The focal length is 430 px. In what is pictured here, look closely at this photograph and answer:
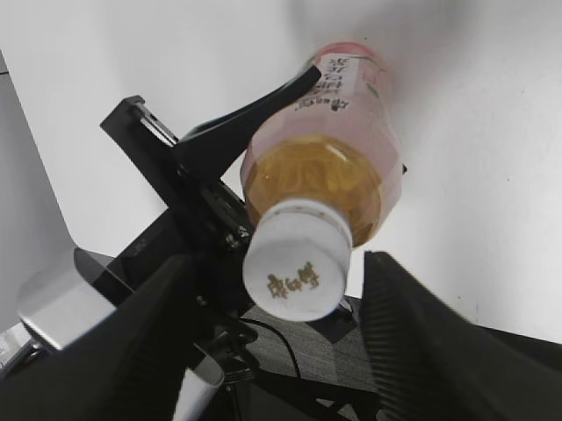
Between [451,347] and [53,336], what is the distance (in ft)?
0.463

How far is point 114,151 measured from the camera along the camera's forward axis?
1.837 feet

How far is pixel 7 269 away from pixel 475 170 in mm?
715

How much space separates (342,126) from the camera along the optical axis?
6.73 inches

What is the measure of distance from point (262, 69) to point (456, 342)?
0.323 m

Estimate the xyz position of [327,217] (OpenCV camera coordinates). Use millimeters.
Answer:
(14, 7, 140)

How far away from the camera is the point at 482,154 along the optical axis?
285 mm

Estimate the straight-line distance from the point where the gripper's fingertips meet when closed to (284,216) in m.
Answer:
0.025

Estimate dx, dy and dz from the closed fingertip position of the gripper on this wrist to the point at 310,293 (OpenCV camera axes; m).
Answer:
(0.009, 0.004, 0.008)

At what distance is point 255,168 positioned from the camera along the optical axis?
6.76 inches

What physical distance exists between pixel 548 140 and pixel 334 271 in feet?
0.658

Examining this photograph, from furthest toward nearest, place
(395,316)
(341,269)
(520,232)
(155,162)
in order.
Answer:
(520,232), (155,162), (341,269), (395,316)

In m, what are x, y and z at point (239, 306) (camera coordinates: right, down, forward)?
(-0.024, 0.062, 0.237)

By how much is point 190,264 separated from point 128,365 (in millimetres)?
42

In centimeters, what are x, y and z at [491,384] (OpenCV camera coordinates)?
(3.0, 2.7, 6.3)

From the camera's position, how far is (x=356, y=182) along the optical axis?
16.1 centimetres

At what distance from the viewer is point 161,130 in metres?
0.237

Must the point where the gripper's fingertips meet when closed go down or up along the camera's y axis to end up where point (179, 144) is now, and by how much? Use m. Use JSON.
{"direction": "up", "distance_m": 0.052}

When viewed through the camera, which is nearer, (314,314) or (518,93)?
(314,314)

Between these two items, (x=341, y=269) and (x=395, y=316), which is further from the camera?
(x=341, y=269)

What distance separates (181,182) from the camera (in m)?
0.228

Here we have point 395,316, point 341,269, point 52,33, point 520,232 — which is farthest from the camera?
point 52,33

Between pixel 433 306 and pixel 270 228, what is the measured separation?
60 millimetres

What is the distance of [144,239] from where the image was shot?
0.228 metres

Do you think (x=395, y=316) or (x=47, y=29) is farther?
(x=47, y=29)

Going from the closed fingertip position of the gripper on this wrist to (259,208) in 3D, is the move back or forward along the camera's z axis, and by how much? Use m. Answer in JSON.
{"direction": "forward", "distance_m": 0.048}

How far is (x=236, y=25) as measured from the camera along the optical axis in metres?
0.365
